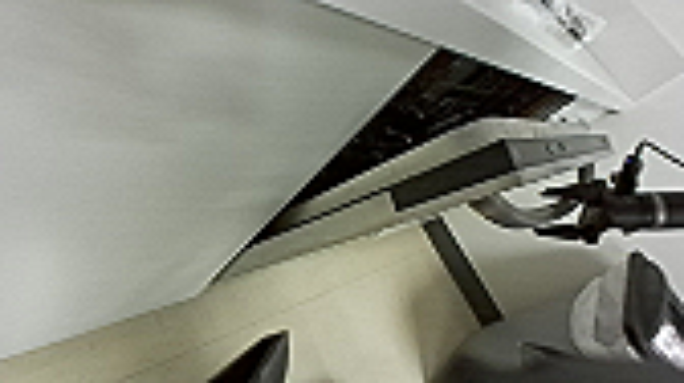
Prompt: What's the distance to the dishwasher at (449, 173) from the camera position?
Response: approximately 0.349 m

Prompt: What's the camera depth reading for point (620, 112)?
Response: approximately 1.167 m

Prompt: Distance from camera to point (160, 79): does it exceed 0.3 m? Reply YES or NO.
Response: NO

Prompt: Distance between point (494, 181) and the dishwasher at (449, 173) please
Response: approximately 0.042 m

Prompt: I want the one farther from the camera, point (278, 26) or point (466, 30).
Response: point (466, 30)

